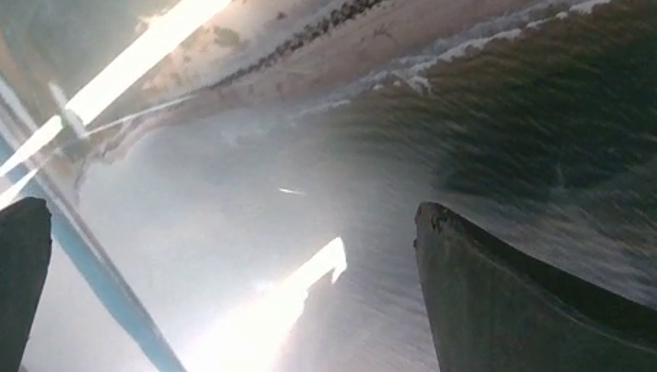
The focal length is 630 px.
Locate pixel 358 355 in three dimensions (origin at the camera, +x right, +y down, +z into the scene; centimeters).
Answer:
(0.8, 5.1, 19.8)

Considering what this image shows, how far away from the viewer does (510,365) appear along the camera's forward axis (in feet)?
0.321

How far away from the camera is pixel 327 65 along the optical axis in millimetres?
159

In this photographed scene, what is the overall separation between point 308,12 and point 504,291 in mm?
85

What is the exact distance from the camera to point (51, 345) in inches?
9.00

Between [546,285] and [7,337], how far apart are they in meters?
0.098

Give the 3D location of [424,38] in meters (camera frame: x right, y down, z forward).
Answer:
(0.023, -0.035, 0.151)

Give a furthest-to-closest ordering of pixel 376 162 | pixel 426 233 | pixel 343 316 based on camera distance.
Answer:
1. pixel 343 316
2. pixel 376 162
3. pixel 426 233

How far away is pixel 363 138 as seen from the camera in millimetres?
166

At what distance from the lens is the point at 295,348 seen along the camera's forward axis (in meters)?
0.203

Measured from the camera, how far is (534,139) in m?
0.157

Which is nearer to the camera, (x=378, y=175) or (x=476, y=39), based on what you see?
(x=476, y=39)

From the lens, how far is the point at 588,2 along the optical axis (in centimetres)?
14.0

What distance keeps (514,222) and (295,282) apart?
6.5cm

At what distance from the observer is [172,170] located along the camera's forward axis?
0.183 meters

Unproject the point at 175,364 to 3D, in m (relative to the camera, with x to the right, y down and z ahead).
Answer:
(-0.053, 0.061, 0.218)

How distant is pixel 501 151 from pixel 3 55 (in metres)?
0.144

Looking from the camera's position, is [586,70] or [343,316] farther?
[343,316]

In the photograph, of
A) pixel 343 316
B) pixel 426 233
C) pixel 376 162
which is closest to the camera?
pixel 426 233

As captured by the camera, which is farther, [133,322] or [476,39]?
[133,322]

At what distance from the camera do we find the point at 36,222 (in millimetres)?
133

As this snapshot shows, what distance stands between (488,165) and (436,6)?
0.042 metres

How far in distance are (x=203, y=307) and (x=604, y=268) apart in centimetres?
11.7
